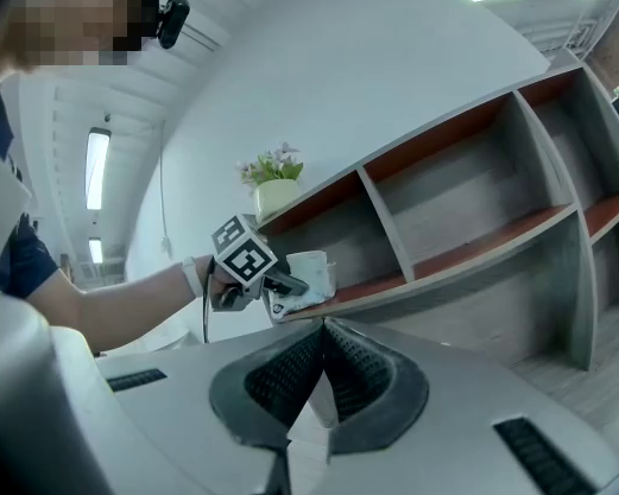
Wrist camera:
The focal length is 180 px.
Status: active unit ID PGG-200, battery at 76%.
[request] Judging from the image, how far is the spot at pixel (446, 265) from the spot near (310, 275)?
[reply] 25.5 centimetres
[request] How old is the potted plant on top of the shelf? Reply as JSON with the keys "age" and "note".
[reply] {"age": null, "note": "The plant's age can't be told from the photo."}
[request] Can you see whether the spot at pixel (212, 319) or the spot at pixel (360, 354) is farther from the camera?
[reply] The spot at pixel (212, 319)
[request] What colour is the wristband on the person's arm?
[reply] The wristband is white.
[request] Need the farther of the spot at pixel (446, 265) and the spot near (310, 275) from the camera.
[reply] The spot near (310, 275)
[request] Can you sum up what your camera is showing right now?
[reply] A person's arm reaches out with a gripper device bearing black-and-white square markers toward a whitish item in a shelving unit, with a potted flowering plant on top and my own gripper jaws in the foreground.
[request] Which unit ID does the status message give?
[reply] PGG-200
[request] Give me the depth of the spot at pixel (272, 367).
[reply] 6.9 centimetres
